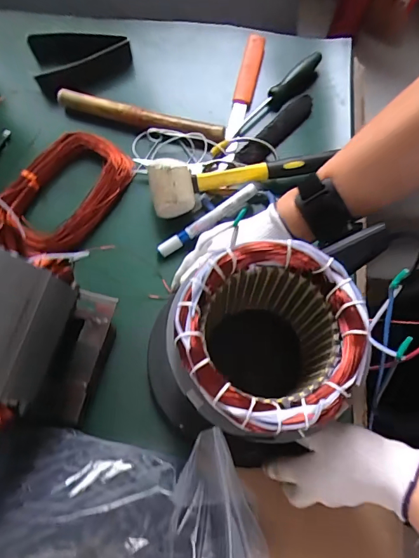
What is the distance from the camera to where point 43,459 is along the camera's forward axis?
35.4cm

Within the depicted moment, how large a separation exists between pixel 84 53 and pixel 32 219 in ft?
0.922

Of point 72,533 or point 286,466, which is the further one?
point 286,466

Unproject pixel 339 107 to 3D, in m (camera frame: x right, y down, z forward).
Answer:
(0.191, -0.253, 0.572)

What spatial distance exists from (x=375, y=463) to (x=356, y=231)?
19.0 cm

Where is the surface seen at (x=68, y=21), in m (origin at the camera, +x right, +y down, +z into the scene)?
(-0.223, -0.409, 0.615)

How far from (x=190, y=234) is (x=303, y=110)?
252 mm

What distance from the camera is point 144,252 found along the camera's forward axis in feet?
1.550

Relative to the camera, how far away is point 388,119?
31.1 cm

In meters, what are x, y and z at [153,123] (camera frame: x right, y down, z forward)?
(-0.076, -0.211, 0.528)

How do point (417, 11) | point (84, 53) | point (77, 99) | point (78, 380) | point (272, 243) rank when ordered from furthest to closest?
point (417, 11) > point (84, 53) > point (77, 99) > point (78, 380) > point (272, 243)

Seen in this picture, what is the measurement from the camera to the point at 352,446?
29.8 cm

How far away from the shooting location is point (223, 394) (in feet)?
0.846

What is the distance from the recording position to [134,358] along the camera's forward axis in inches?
17.97

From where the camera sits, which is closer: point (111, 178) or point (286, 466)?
point (286, 466)

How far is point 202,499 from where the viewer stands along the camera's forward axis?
346 mm

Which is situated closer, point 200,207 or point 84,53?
point 200,207

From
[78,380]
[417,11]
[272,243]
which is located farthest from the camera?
[417,11]

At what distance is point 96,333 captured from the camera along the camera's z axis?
42.0cm

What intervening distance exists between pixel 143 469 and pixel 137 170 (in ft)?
1.180

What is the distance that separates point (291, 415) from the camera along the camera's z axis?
257mm

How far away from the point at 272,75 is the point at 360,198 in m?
0.308

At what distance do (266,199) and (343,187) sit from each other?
18.3 cm
